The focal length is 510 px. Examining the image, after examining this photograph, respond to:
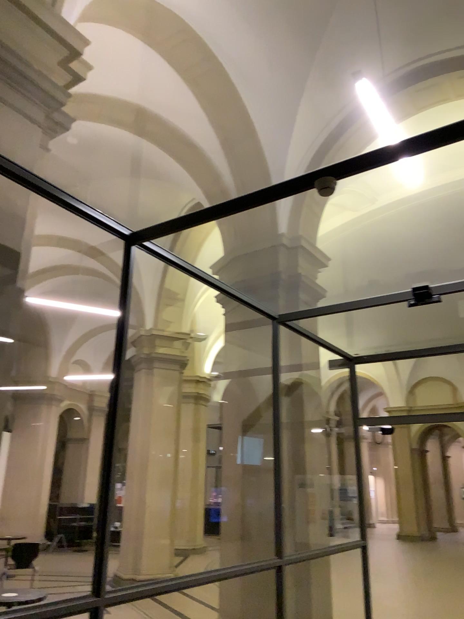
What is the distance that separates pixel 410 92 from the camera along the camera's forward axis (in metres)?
2.17

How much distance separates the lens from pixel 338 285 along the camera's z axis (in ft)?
13.8

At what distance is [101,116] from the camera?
2.34 m

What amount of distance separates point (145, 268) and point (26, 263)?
2.49 ft

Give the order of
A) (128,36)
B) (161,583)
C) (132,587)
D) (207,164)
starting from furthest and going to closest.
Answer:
1. (161,583)
2. (132,587)
3. (207,164)
4. (128,36)

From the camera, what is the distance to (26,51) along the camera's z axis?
1993 millimetres

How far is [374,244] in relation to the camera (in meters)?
3.50

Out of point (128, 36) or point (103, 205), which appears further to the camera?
point (103, 205)

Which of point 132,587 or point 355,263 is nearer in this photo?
point 132,587

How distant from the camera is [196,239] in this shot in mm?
3648

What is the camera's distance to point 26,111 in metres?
2.32

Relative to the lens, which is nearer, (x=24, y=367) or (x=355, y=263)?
(x=24, y=367)

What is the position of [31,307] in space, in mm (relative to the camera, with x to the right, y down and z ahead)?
(-1242, 26, 3201)

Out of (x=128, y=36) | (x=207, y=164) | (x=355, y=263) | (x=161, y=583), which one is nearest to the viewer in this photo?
(x=128, y=36)

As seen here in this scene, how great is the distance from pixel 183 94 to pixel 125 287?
1.40m

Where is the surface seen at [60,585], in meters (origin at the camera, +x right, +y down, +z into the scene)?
(-0.87, 1.44, 2.63)

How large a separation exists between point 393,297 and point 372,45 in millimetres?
2686

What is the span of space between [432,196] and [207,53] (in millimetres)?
1565

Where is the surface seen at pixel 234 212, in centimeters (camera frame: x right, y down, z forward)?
(2, -52, 299)

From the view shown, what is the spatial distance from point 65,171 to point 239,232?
3.72 ft

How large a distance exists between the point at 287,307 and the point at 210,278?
3.09 ft

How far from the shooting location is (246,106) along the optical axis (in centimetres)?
225

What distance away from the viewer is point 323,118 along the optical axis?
7.61ft
